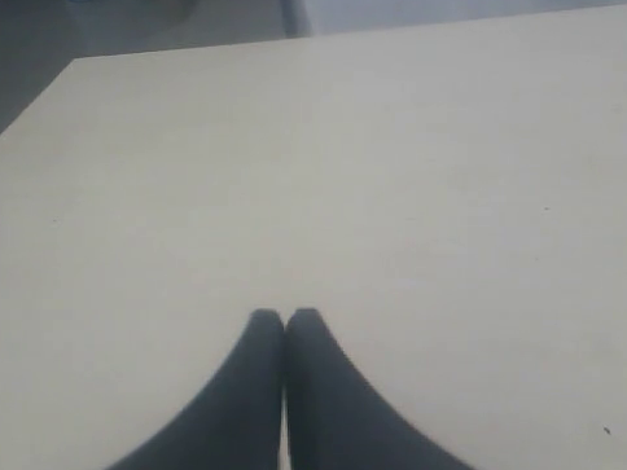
- quick check: the surface at (223, 119) or the surface at (214, 329) closer to cam?
- the surface at (214, 329)
- What's the distance from my viewpoint to the surface at (299, 389)? Report lengths in cm.
- 8.7 cm
- closer to camera: the surface at (592, 258) or the surface at (422, 80)?
- the surface at (592, 258)
- How far is the surface at (223, 119) located from the surface at (592, 258)? Report lengths in cm.
- 31.0 cm
- If I'm looking through this camera, how far away is the surface at (125, 321)? Report lengths in cm.
- 36.7 cm
- The surface at (1, 294) to the surface at (299, 389), how far? Report lengths in cm.
- 36.8 cm
- From where this photo was taken, how far away is the surface at (1, 294)? Report lengths in cm.
- 39.9 cm
